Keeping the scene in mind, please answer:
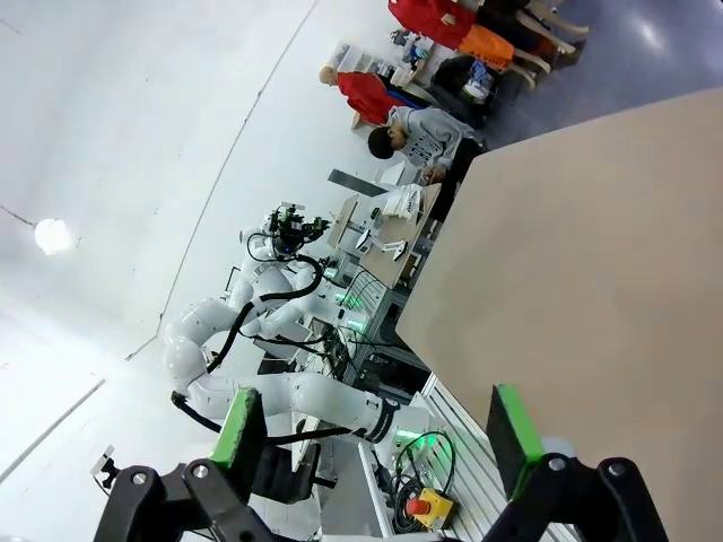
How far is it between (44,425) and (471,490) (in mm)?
3076

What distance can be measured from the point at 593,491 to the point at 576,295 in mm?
531

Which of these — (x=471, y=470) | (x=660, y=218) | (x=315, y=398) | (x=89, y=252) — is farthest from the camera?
(x=89, y=252)

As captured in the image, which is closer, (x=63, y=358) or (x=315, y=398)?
(x=315, y=398)

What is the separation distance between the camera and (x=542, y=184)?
764 mm

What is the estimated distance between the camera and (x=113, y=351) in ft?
12.964

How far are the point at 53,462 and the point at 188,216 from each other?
3167 mm

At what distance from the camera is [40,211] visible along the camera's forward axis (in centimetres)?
388.0

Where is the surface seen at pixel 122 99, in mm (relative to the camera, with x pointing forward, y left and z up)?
(3838, 2817, 2091)

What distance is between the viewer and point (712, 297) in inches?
12.60

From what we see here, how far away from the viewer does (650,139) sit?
49.0 cm

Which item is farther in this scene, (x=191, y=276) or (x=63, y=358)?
(x=191, y=276)

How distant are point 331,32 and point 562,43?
2.736m

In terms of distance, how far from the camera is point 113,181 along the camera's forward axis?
4091 mm

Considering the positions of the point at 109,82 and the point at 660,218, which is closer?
the point at 660,218

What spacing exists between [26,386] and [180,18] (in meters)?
4.172

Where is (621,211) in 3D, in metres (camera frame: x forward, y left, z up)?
(0.513, -0.379, 0.100)

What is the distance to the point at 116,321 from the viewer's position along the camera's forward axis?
15.062 feet

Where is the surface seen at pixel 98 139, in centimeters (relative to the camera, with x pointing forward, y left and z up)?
(388.8, 312.8, 164.9)

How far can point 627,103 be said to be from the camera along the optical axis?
70.79 inches

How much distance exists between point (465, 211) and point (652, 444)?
2.812 ft

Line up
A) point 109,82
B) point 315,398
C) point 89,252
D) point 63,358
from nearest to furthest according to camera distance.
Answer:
point 315,398
point 63,358
point 109,82
point 89,252

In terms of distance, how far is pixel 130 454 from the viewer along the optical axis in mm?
2621
